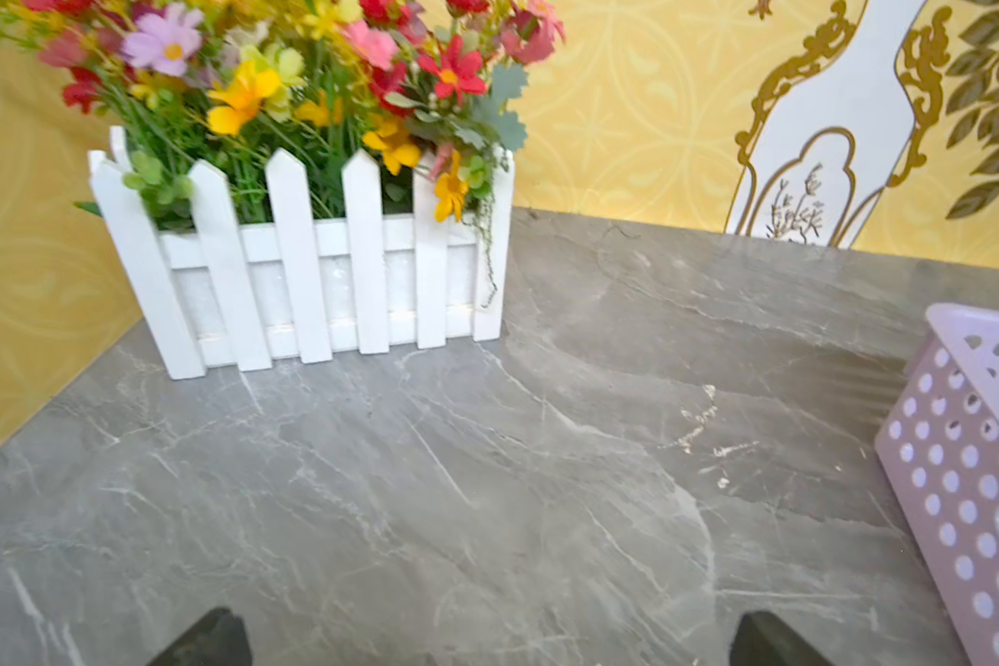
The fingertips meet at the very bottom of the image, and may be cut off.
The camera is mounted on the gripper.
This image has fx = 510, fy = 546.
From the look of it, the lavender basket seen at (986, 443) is 20.7 cm from the camera.
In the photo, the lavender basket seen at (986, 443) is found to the right of the gripper.
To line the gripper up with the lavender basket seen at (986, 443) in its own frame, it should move 20.4 cm to the right and 3.7 cm down.
